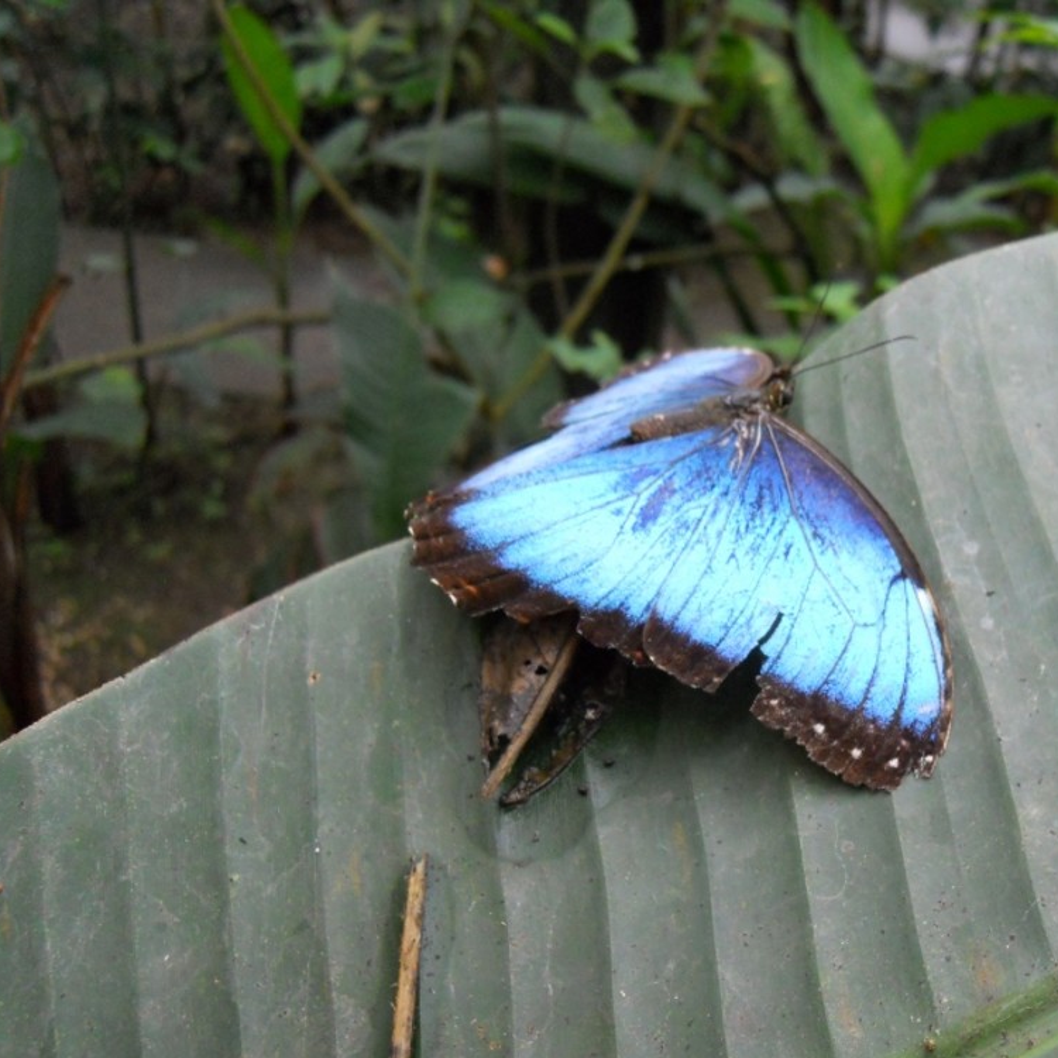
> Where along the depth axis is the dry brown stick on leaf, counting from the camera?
Around 280 millimetres.
